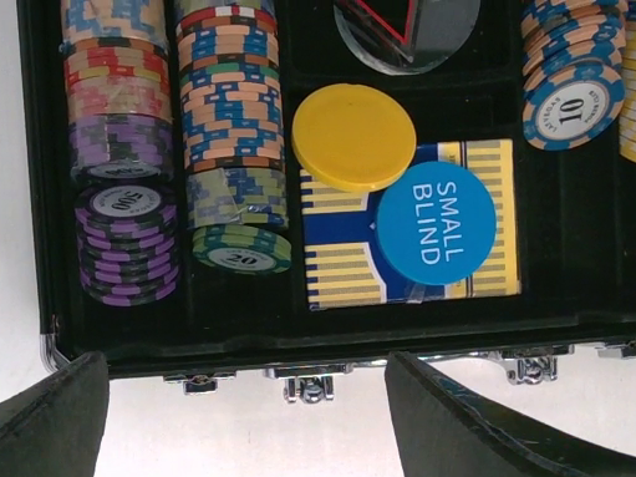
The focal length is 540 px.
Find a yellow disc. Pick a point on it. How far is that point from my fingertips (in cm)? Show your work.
Where the fingertips would meet: at (247, 365), depth: about 14.9 cm
Yellow disc: at (354, 130), depth: about 21.3 cm
Forward = object depth - fingertip depth = 21.3 - 14.9 = 6.4 cm
Right of the fingertips: about 4.2 cm
Down from the fingertips: about -8.6 cm
Total distance = sqrt(forward^2 + right^2 + down^2) = sqrt(6.4^2 + 4.2^2 + (-8.6)^2) = 11.5 cm
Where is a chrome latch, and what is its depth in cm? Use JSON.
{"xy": [306, 379], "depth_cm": 21.5}
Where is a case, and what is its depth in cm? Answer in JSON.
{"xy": [614, 293], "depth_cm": 23.2}
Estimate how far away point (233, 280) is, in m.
0.23
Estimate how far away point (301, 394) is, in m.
0.21
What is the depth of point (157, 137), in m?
0.20
